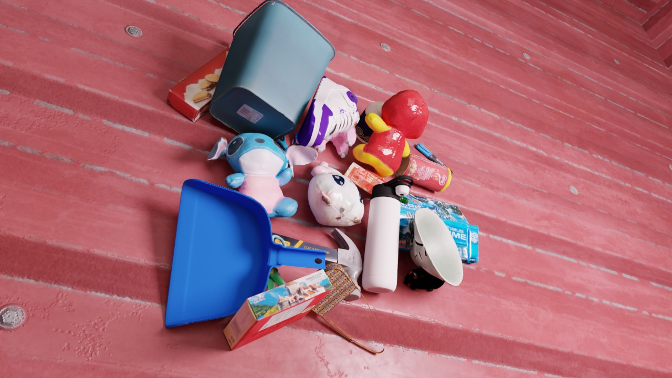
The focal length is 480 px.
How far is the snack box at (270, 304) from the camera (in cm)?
78.4
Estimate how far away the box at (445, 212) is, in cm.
111.7
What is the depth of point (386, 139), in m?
1.07
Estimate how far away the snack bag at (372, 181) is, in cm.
108.9
